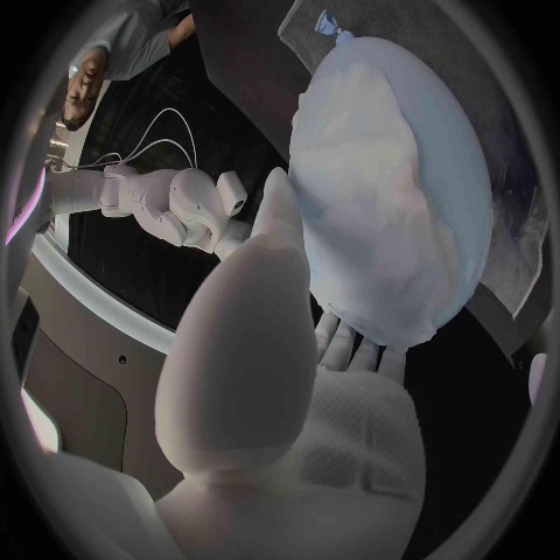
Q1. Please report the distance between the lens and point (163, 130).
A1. The camera is 644 millimeters from point (163, 130).

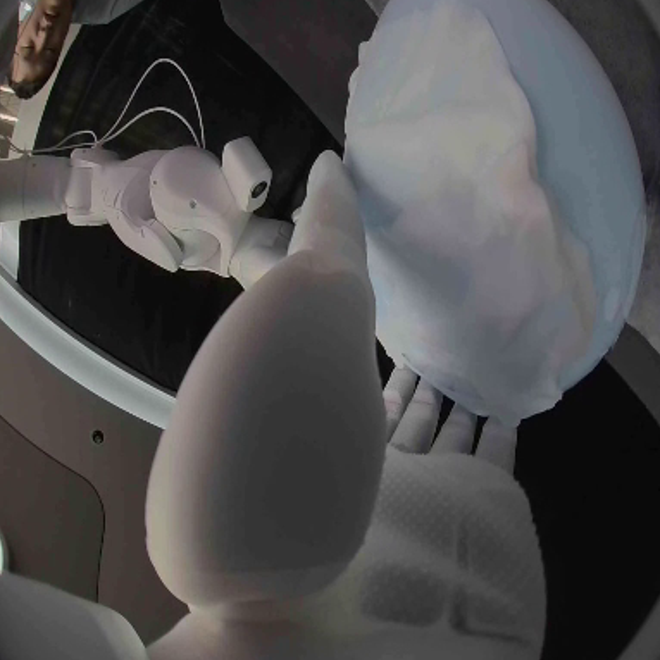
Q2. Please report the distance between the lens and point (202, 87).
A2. The camera is 688 millimeters from point (202, 87).

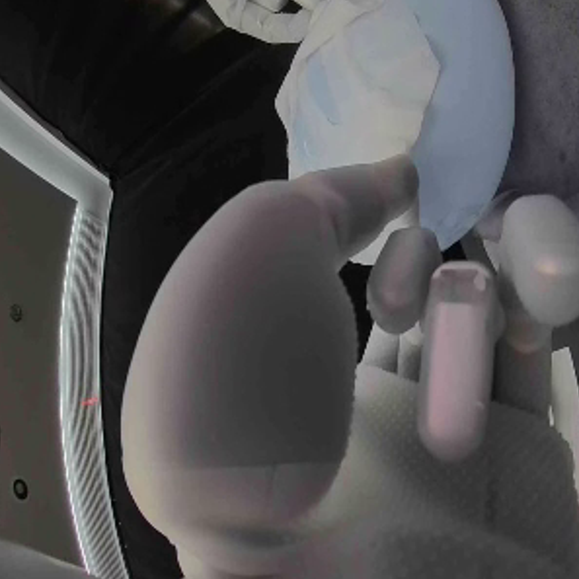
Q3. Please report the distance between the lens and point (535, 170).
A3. The camera is 130 millimeters from point (535, 170).

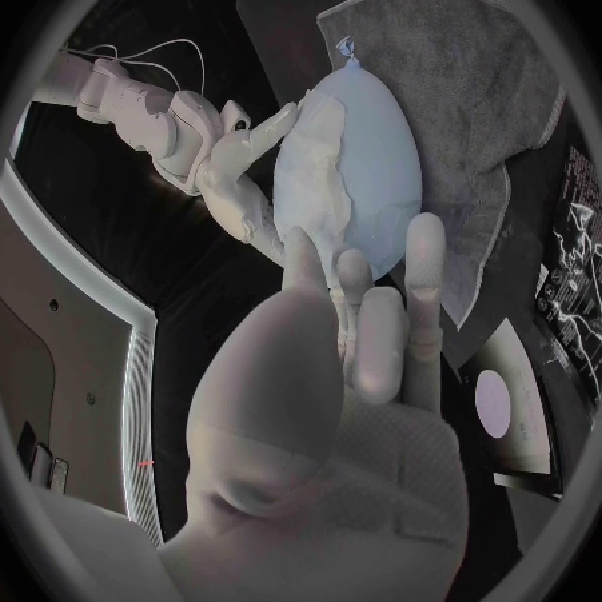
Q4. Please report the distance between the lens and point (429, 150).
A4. The camera is 134 millimeters from point (429, 150).

